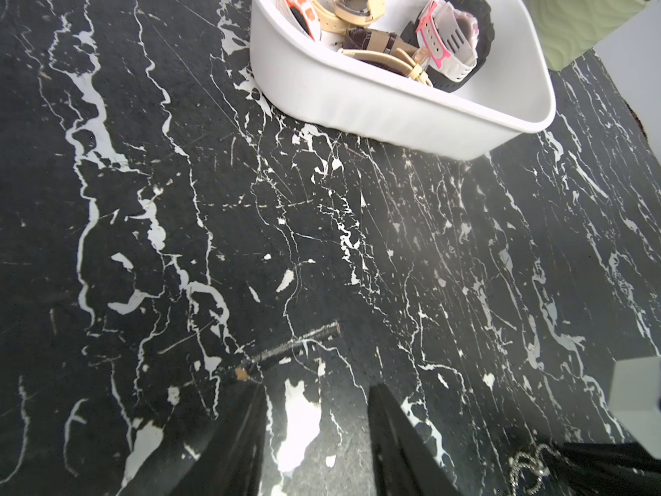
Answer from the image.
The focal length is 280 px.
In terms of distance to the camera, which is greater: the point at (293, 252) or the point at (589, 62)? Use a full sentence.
Ranking the point at (293, 252) and the point at (589, 62) by depth, the farther comes out as the point at (589, 62).
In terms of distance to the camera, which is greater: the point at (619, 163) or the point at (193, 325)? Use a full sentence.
Ranking the point at (619, 163) and the point at (193, 325) by depth, the farther comes out as the point at (619, 163).
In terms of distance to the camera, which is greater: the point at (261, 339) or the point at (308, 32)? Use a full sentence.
Ranking the point at (261, 339) and the point at (308, 32) by depth, the farther comes out as the point at (308, 32).
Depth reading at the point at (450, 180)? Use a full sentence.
Along the camera's viewing axis, the point at (450, 180) is 250 mm out.
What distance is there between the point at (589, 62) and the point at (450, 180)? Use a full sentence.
The straight-line distance between the point at (589, 62) and the point at (450, 180) is 414 mm.
